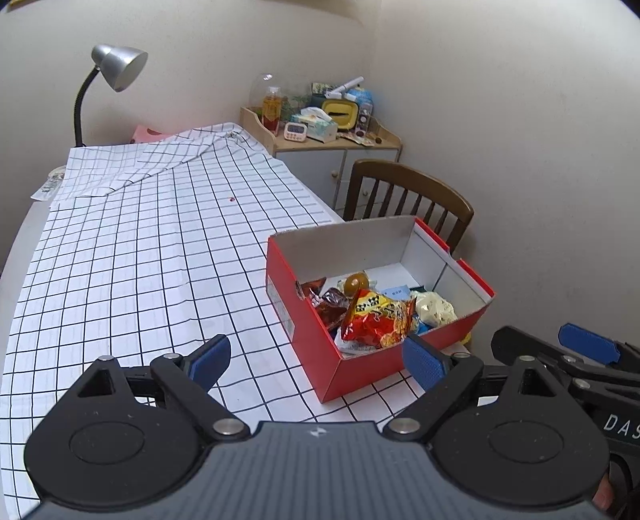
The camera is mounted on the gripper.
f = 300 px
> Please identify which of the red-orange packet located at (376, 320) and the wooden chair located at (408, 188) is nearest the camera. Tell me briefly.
The red-orange packet is closer.
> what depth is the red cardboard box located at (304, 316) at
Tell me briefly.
Roughly 34.5cm.
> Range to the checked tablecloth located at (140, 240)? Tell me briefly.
Close to 52.2cm.
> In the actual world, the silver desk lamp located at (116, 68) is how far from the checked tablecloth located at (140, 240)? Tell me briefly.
I get 51.2cm.
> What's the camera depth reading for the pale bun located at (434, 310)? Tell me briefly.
Estimated at 42.0cm.
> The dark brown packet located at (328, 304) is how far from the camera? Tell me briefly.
Somewhere near 41.5cm.
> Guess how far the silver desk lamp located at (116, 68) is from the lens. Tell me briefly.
The silver desk lamp located at (116, 68) sits about 52.8cm away.
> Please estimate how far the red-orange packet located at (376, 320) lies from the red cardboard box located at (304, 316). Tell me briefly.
Estimated: 9.5cm.
